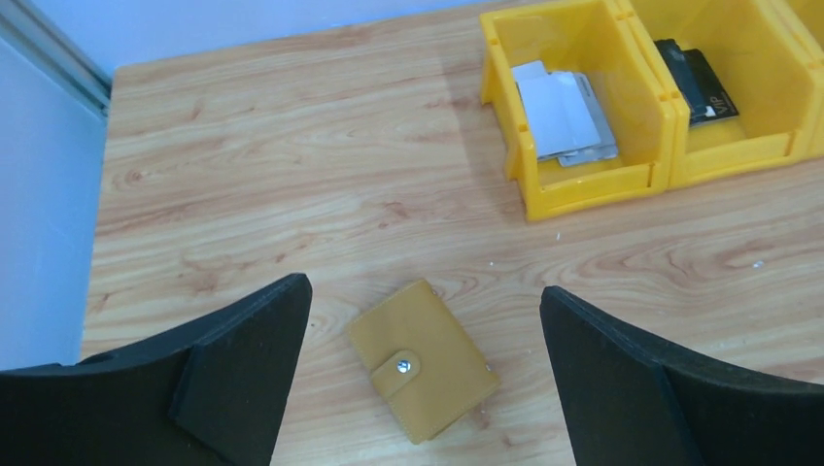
What depth would a depth sensor at the camera report for the yellow bin at column 570, row 33? Answer: About 39 cm.
If we only count the gripper's forward direction, how far is the card holder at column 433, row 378 from the fingertips? Answer: About 4 cm.
Is the yellow bin at column 570, row 33 right of the gripper or left of it? Answer: Right.
distance left right from fingers to the card holder? Answer: Right: 1 cm.
